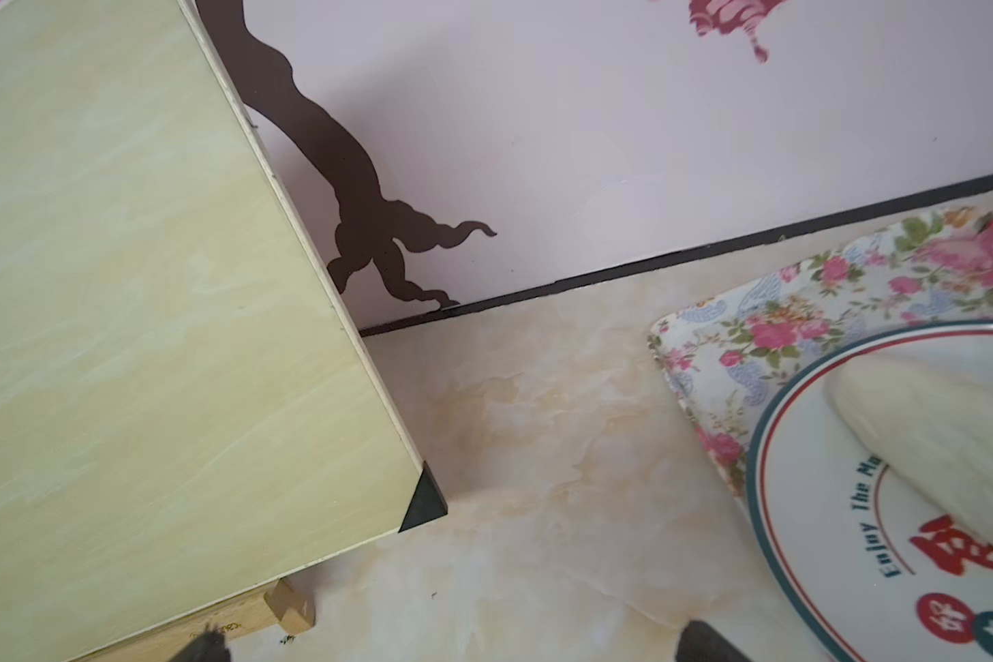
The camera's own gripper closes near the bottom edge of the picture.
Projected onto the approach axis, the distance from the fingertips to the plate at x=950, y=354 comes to 15.9 cm.
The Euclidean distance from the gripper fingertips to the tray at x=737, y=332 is 31.9 cm.
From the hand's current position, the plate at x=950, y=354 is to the right.
